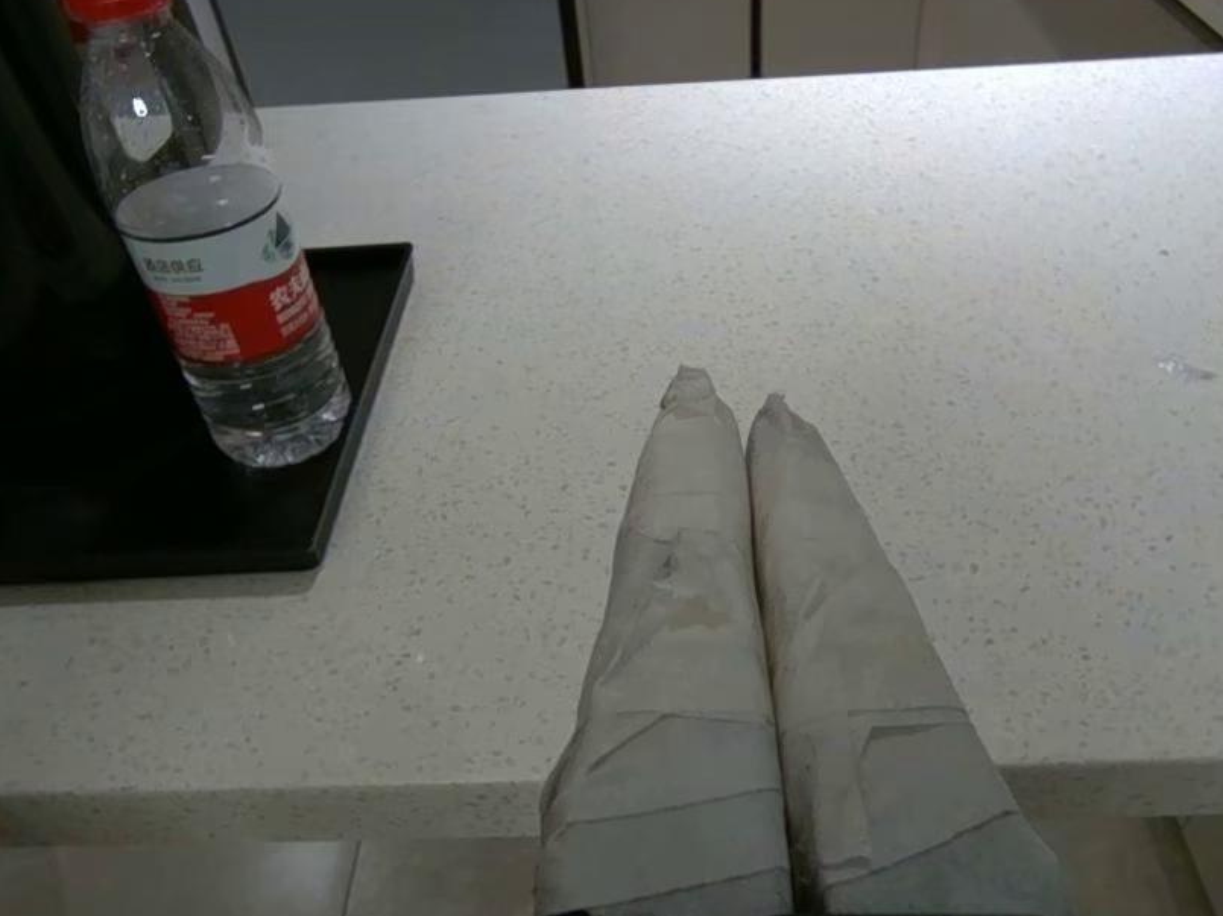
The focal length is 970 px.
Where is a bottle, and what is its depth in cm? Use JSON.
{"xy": [190, 187], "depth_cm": 35.0}
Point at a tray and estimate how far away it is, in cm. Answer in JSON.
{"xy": [170, 514], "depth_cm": 40.6}
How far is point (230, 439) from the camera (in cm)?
42.1
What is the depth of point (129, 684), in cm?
35.1
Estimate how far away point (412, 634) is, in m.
0.360
